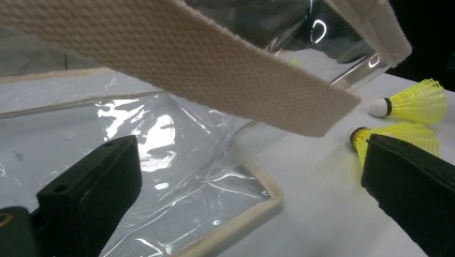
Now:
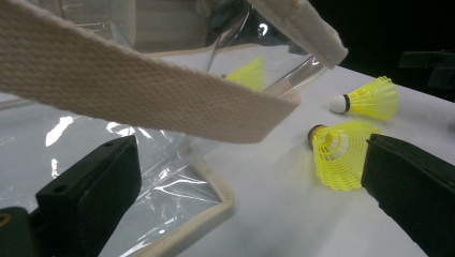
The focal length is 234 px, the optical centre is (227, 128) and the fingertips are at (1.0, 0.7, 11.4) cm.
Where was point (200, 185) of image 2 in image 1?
[248, 181]
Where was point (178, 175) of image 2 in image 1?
[227, 170]
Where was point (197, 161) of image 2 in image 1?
[245, 159]
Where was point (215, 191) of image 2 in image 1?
[263, 187]
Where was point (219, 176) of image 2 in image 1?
[267, 173]
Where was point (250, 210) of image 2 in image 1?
[298, 207]
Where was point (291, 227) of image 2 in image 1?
[340, 226]
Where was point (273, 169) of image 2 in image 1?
[317, 169]
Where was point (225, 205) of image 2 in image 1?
[274, 200]
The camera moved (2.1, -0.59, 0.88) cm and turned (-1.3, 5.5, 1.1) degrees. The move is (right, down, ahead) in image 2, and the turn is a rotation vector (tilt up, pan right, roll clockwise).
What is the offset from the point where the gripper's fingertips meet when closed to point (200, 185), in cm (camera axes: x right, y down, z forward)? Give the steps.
Same point in image 1: (248, 181)
Lens distortion: small
With the camera's turn undone = (248, 181) rotated by (1.3, -5.5, -1.1) degrees = (226, 175)
Shift in x = 226 - 200 = 26 px
Pixels from centre = 226 - 227 = -1 px
Depth = (focal length * move right - pixels from centre * move ahead) / shift = (234 * 2.1 - (-1) * 0.88) / 26 = (491.4 - (-0.88)) / 26 = 492.28 / 26 = 18.9 cm
Right of the camera = (x - centre x) * depth / focal length = (200 - 227) * 18.9 / 234 = -2.2 cm
Down from the camera = (y - centre y) * depth / focal length = (185 - 128) * 18.9 / 234 = 4.6 cm
Offset = (right, down, depth) - fingertips = (-2.2, 4.6, 18.9) - (1.0, 0.7, 11.4) = (-3.2, 3.9, 7.5) cm
Between the fingers? no
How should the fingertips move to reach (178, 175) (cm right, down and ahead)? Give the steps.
Same point in image 1: (227, 170)
Lens distortion: small
With the camera's turn undone = (227, 170) rotated by (1.3, -5.5, -1.1) degrees = (205, 165)
Shift in x = 205 - 178 = 27 px
Pixels from centre = 205 - 227 = -22 px
Depth = (focal length * move right - pixels from centre * move ahead) / shift = (234 * 2.1 - (-22) * 0.88) / 27 = (491.4 - (-19.36)) / 27 = 510.76 / 27 = 18.9 cm
Right of the camera = (x - centre x) * depth / focal length = (178 - 227) * 18.9 / 234 = -4.0 cm
Down from the camera = (y - centre y) * depth / focal length = (175 - 128) * 18.9 / 234 = 3.8 cm
Offset = (right, down, depth) - fingertips = (-4.0, 3.8, 18.9) - (1.0, 0.7, 11.4) = (-5.0, 3.1, 7.5) cm
Between the fingers? no
